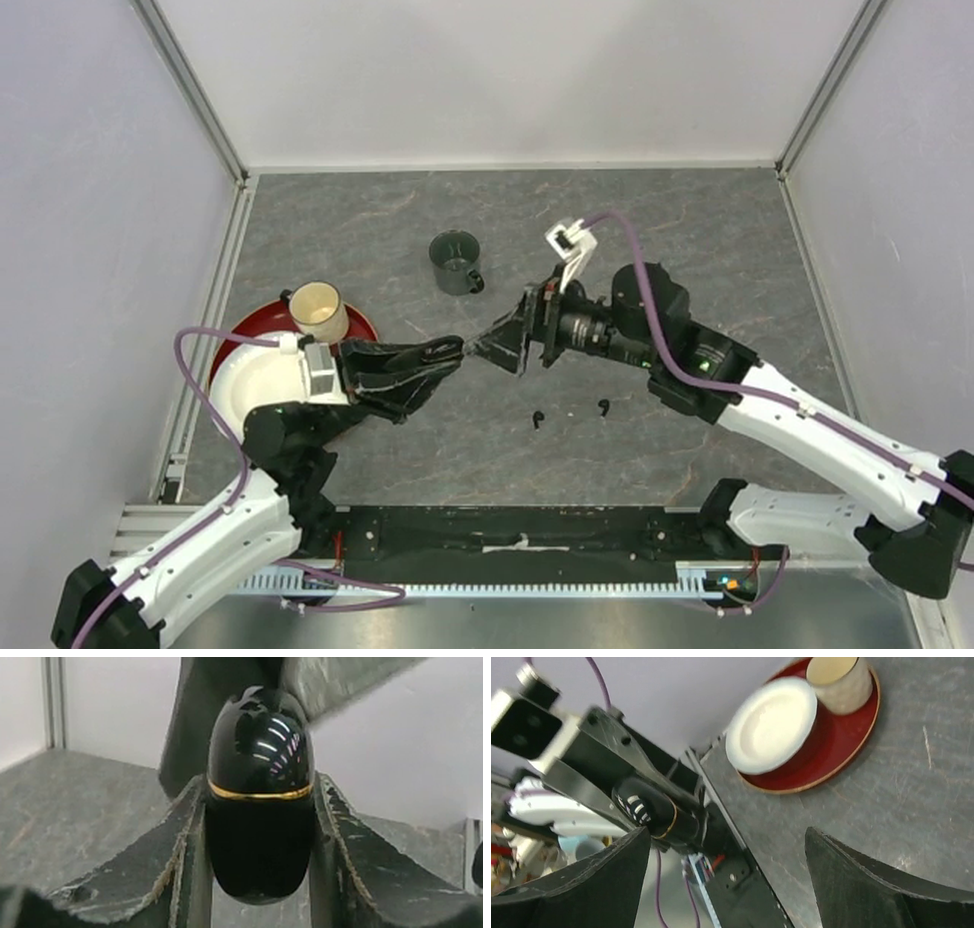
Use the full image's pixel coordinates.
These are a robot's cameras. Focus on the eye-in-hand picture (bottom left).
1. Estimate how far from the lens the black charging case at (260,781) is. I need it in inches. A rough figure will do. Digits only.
5
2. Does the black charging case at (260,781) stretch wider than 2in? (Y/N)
N
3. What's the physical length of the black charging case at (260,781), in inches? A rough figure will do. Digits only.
2
